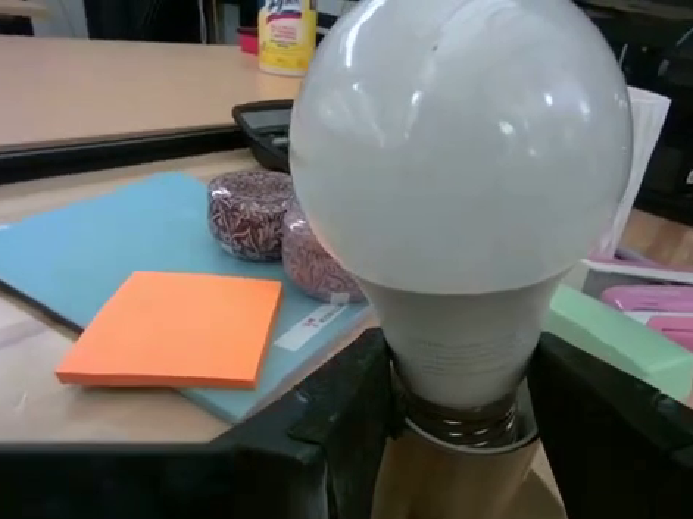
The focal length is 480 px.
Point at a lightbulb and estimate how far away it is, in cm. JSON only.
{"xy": [462, 116], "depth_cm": 6.2}
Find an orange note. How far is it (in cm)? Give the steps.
Location: (178, 333)
Edge pixels: (88, 328), (270, 330)
Apparent size = √((270 − 88)² + (330 − 328)²) = 182 px
Real size ≈ 7.6 cm
Distance from the camera = focal length × real size / apparent size = 480 × 7.6 / 182 = 20.0 cm
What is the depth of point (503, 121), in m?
0.062
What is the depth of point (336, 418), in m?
0.065
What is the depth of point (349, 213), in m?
0.070
